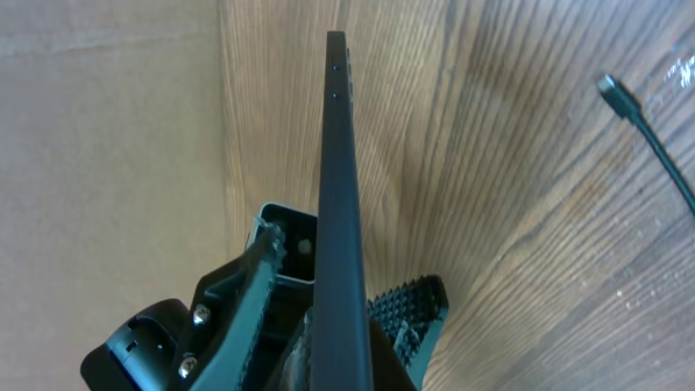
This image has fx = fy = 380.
- how far between the spot at (73,141) and the phone @ (337,165)
A. 7.2 inches B. 15.3 inches
- B.
- how far between the spot at (513,142) and the spot at (461,307)
A. 11.2 inches B. 7.3 inches
- B.
- how far between the spot at (286,157) and the spot at (126,348)
A. 3.0 inches B. 10.9 inches C. 20.8 inches D. 5.7 inches
- B.
- how far between the spot at (434,150) and the spot at (93,105)
A. 7.6 inches B. 13.0 inches
- B.
